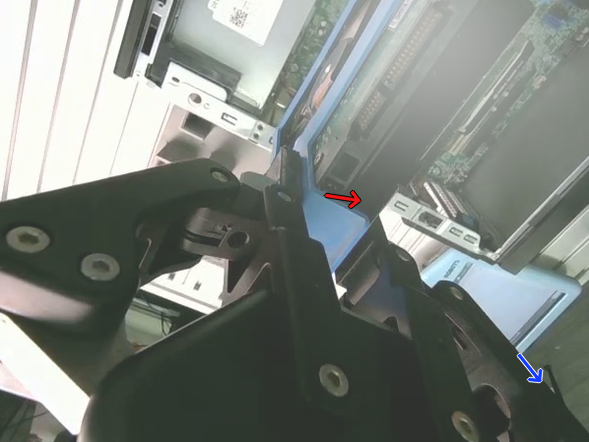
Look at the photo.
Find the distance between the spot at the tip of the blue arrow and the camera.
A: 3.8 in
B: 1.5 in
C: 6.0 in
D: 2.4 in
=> A: 3.8 in
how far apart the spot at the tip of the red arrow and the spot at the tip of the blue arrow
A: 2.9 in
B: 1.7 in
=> A: 2.9 in
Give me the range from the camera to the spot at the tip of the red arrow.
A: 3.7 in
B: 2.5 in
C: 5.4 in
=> C: 5.4 in
